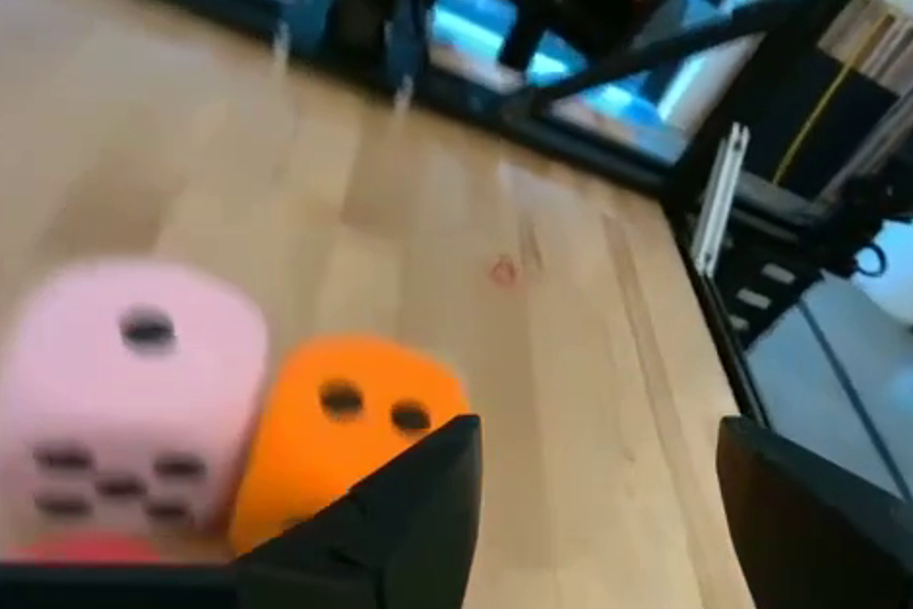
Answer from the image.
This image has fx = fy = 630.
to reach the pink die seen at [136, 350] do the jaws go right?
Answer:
nope
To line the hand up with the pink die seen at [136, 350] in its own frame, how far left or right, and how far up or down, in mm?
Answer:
left by 157 mm / down by 28 mm
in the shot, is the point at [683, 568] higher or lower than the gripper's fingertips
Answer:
lower
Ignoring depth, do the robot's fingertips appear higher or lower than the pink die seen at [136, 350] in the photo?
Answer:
lower
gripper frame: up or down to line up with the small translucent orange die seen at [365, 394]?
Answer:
down
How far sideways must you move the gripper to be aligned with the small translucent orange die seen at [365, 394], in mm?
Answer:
left by 79 mm
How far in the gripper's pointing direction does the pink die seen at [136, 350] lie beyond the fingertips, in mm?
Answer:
115 mm
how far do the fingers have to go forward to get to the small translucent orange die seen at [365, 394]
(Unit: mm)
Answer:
132 mm
